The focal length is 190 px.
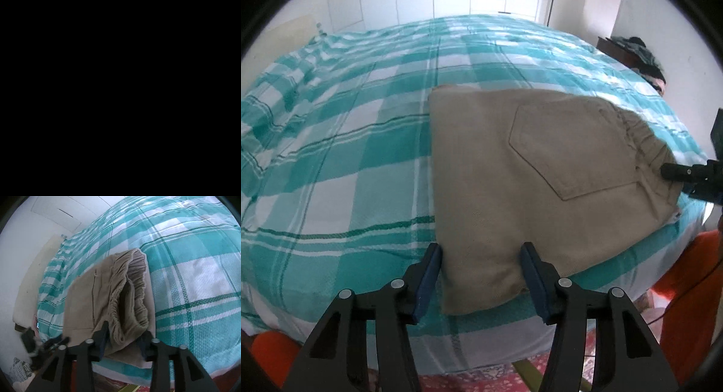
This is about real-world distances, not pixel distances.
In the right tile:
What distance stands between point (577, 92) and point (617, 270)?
1.090 feet

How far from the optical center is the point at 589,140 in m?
0.154

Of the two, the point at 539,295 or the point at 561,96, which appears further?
the point at 561,96

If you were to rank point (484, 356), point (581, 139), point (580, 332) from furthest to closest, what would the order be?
point (581, 139)
point (484, 356)
point (580, 332)

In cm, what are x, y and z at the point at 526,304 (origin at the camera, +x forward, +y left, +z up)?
(10.9, -3.1, -7.0)

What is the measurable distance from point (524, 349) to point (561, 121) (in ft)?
0.655

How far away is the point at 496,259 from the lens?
0.351ft

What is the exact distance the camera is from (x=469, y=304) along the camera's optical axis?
0.315ft

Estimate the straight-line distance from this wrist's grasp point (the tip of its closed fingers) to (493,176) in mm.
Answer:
52

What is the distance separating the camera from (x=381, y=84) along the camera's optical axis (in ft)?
0.936

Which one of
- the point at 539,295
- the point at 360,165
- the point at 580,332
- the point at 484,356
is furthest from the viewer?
the point at 360,165

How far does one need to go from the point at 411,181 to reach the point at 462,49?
1.426 ft

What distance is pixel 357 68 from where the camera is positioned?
1.130 feet

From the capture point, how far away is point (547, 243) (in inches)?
4.52

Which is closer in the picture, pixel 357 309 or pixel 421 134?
pixel 357 309

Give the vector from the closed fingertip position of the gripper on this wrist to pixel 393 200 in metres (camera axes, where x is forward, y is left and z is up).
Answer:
(0.024, 0.079, 0.034)

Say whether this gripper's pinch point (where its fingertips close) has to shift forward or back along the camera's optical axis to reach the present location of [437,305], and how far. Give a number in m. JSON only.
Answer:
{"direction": "back", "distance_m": 0.022}

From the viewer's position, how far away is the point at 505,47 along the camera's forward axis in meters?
0.401

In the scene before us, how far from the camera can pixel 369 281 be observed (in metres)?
0.116

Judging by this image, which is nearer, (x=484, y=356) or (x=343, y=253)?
(x=484, y=356)

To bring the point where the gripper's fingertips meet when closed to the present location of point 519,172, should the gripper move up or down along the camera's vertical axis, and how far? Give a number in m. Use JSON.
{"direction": "up", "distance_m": 0.055}

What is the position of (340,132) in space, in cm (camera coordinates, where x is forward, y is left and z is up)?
(21.5, 22.0, 10.4)

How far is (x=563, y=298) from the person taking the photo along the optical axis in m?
0.065

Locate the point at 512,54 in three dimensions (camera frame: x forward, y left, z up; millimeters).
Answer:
(375, -83, 382)

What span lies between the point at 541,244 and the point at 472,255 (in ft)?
0.148

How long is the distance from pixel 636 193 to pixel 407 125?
0.269m

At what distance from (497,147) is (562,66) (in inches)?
16.89
